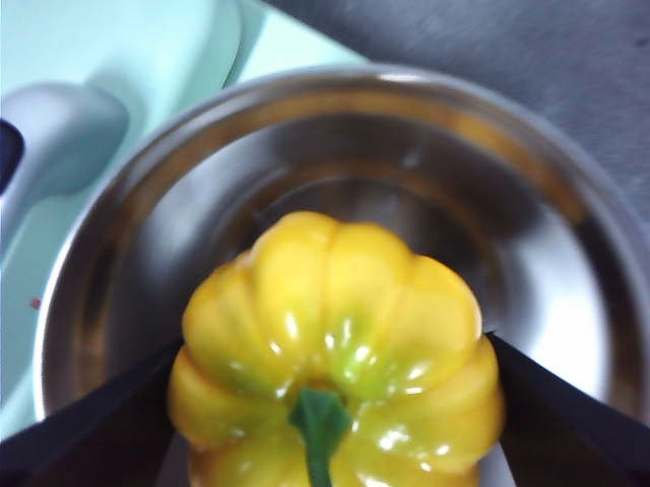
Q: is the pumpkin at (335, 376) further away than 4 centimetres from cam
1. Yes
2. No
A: 1.
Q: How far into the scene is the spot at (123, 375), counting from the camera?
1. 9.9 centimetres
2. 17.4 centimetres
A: 1.
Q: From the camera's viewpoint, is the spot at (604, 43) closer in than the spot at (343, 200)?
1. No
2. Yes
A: 1.
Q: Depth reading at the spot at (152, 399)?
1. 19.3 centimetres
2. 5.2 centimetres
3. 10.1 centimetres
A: 3.
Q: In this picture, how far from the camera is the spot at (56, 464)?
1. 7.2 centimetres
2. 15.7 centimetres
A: 1.
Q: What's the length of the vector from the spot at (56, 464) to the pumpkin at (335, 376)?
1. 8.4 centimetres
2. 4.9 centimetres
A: 2.
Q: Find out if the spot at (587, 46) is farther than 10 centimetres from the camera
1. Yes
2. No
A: 1.
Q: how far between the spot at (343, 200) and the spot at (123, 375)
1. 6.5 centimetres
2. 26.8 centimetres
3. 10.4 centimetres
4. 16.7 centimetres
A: 3.
